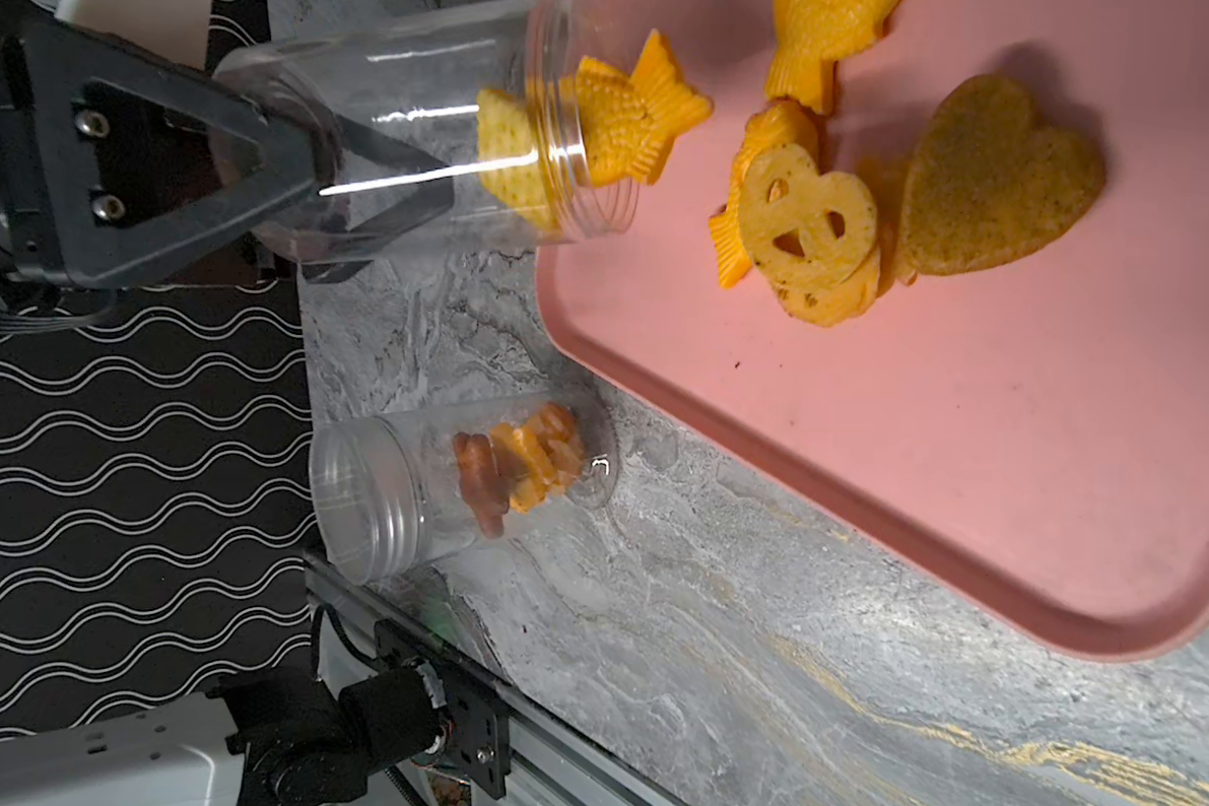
depth check: the pink tray at (1065, 421) vs the jar at (429, 480), which is farther
The jar.
What's the span of the jar at (429, 480) along its longest direction, in centimeters? Spell it out.
Fourteen centimetres.
What's the as-the-crow-flies distance from the pink tray at (1065, 421) to the jar at (429, 480), in centimeters? Spell it out.
Twenty-four centimetres.
